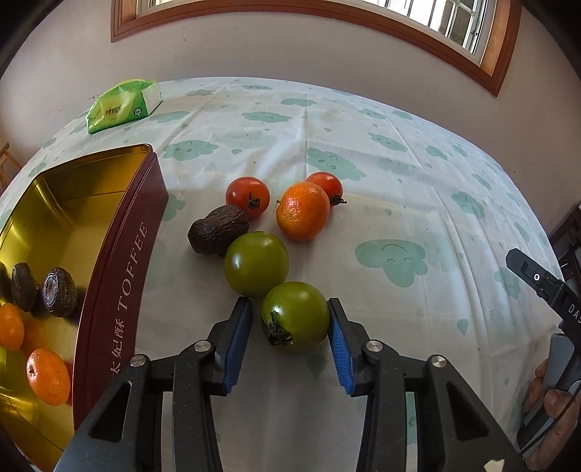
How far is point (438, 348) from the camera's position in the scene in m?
0.122

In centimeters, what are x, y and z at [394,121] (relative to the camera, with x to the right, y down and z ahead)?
(22.0, -26.0, 37.4)

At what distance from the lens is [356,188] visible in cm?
20.8

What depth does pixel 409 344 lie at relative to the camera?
12.4 cm

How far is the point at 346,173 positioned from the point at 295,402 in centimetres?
21.2

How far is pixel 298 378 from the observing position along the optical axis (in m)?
0.108

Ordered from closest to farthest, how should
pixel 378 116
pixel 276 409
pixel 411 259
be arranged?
1. pixel 276 409
2. pixel 411 259
3. pixel 378 116

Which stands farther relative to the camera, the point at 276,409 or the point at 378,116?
the point at 378,116

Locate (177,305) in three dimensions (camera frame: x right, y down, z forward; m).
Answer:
(-0.068, 0.036, 0.122)

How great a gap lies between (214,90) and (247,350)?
1.557 feet

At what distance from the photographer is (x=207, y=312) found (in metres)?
0.123

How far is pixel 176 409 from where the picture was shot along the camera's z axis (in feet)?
0.146

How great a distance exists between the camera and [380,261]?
0.161 metres

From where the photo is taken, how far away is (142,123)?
26.0cm

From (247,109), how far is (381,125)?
0.236 meters

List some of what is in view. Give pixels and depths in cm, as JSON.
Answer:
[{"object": "wrinkled dark fruit", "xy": [217, 232], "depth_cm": 12.4}, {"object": "green packet", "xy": [123, 105], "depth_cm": 23.8}, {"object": "gold-lined toffee tin", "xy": [123, 261], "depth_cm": 9.9}]

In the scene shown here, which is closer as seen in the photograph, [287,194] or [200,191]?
[287,194]

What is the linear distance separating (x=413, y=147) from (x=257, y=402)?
1.306 ft
